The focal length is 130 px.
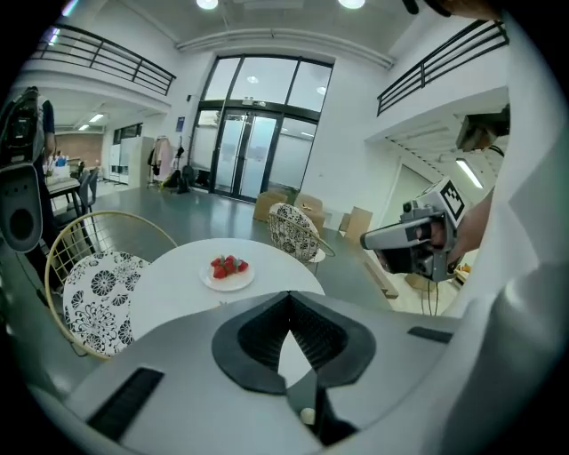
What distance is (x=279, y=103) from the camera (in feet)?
8.98

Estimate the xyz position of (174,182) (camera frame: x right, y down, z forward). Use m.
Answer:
(-3.041, -1.187, 2.935)

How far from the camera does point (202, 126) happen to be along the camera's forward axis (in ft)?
9.98

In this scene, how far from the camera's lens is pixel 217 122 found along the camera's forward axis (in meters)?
3.00

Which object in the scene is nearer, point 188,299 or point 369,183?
point 188,299

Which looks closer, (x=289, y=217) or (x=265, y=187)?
(x=289, y=217)

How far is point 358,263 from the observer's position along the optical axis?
2146mm

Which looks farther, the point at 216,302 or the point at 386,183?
the point at 386,183

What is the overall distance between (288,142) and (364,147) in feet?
6.33

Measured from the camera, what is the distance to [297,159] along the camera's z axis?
3.28 metres

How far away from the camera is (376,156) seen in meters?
2.81

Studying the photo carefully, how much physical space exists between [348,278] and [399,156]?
3534 mm

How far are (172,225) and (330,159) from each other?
352.0 cm

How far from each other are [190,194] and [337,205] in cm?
403.0

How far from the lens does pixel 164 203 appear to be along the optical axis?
7.776 feet

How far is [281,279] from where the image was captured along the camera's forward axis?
0.39 m

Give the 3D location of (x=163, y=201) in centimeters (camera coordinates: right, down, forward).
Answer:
(-282.5, -57.2, 240.9)
